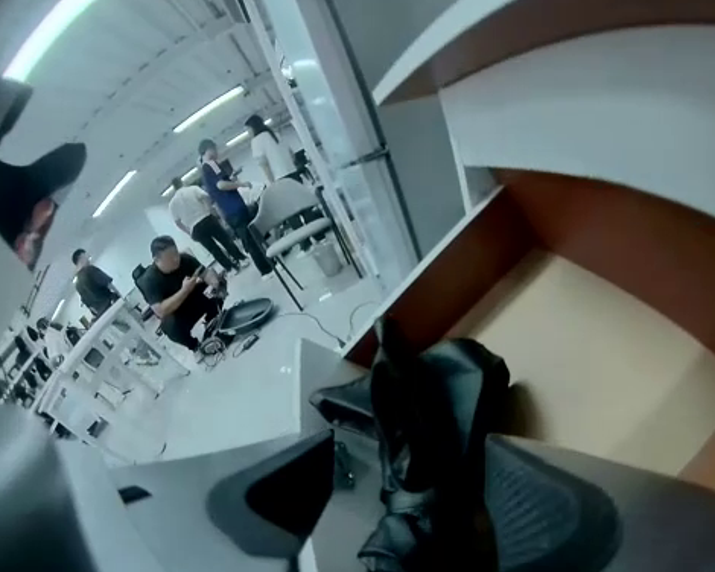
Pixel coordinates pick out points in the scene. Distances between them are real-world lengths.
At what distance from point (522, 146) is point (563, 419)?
214 millimetres

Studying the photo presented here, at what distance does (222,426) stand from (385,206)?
1364 millimetres

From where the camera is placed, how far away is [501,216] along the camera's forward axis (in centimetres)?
21.5

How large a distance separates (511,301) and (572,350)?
0.090 m

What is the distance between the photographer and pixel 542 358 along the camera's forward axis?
163mm

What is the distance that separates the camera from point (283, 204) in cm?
164.5

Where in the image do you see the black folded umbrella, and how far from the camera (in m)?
(429, 432), 0.118 m

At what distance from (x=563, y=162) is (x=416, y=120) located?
34.4 cm

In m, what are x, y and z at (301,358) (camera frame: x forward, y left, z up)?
(0.240, 0.061, -0.075)

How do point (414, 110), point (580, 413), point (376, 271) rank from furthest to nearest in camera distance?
point (376, 271) > point (414, 110) > point (580, 413)

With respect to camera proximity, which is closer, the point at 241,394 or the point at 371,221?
the point at 371,221

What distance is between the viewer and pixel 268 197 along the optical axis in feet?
5.343

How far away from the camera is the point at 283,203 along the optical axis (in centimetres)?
164.3

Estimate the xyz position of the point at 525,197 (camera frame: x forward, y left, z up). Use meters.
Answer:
(0.189, -0.164, 0.097)

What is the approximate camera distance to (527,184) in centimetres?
17.5

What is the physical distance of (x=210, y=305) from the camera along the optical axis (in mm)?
2152

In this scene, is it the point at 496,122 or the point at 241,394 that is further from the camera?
the point at 241,394

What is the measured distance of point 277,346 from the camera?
1387 millimetres
